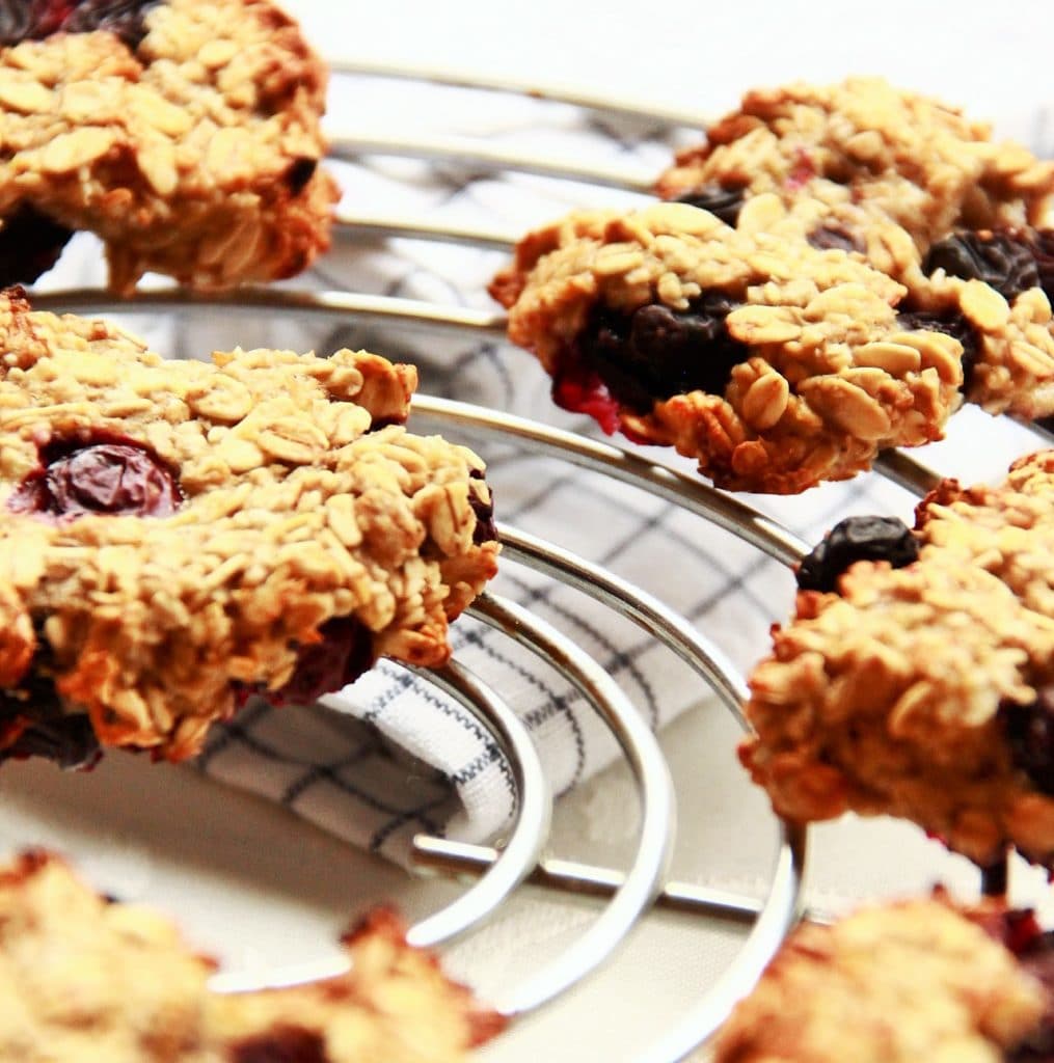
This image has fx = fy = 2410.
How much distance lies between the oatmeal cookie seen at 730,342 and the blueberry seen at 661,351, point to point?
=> About 0.9 cm.
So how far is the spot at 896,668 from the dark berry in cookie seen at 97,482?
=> About 9.4 cm.
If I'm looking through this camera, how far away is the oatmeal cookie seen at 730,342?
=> About 30.5 cm.
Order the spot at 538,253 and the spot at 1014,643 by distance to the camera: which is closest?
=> The spot at 1014,643.
